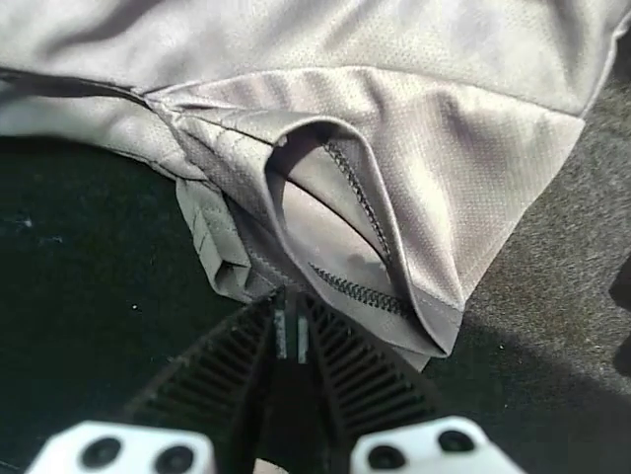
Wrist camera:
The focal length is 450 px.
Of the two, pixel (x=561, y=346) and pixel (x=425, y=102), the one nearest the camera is pixel (x=425, y=102).
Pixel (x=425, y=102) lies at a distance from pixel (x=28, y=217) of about 15.3 centimeters.
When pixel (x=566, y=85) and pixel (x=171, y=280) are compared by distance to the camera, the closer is pixel (x=566, y=85).
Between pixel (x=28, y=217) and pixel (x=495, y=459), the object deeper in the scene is pixel (x=28, y=217).
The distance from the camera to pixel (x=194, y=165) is 14.9 centimeters.
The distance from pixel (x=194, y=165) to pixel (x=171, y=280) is 5.9 centimeters.
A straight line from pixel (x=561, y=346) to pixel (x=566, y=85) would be 11.3 centimeters long.
